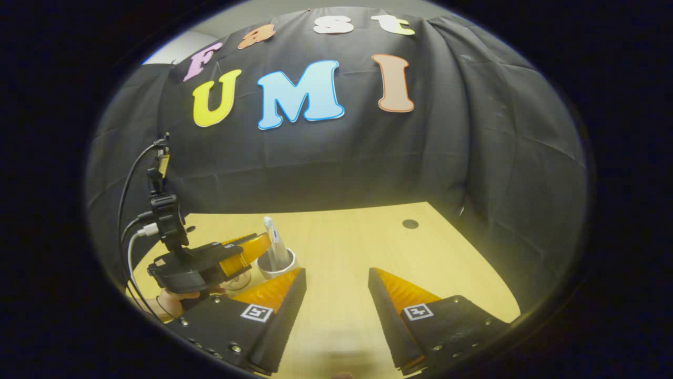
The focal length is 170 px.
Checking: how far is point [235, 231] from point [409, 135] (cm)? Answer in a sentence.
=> The distance of point [235, 231] from point [409, 135] is about 75.2cm.
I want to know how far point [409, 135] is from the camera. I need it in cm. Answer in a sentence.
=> The camera is separated from point [409, 135] by 57.7cm.
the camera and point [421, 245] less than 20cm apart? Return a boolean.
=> false
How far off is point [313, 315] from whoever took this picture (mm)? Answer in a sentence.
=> Relative to the camera, point [313, 315] sits at a depth of 229mm.
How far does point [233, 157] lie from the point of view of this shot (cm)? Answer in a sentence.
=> Point [233, 157] lies at roughly 62.7cm from the camera.
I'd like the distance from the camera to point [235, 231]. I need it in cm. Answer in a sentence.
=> Along the camera's viewing axis, point [235, 231] is 49.3cm out.
